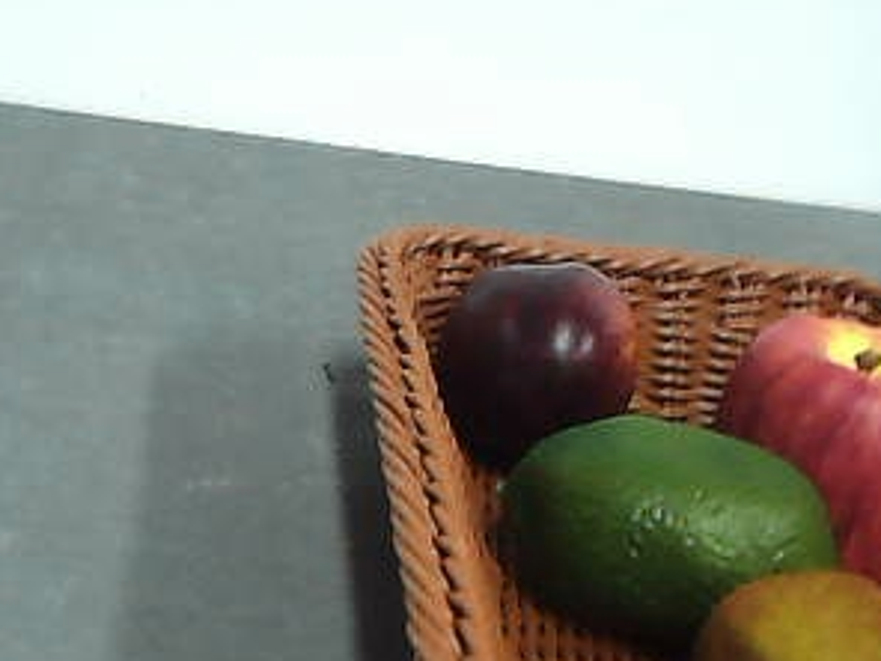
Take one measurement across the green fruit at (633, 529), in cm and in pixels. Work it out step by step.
Actual span ≈ 6.9 cm
Edge pixels: (525, 585), (777, 457)
Span in the image = √((777 - 525)² + (585 - 457)²) = 283 px
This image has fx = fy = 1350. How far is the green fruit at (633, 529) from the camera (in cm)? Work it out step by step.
Distance from the camera = focal length × actual span / span in the image = 1350 × 6.9 / 283 = 32.9 cm
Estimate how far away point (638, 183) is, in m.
0.741
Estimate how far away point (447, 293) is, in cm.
43.4
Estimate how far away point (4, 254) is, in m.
0.522
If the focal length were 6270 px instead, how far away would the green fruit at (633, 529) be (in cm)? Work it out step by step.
Distance from the camera = focal length × actual span / span in the image = 6270 × 6.9 / 283 = 152.9 cm
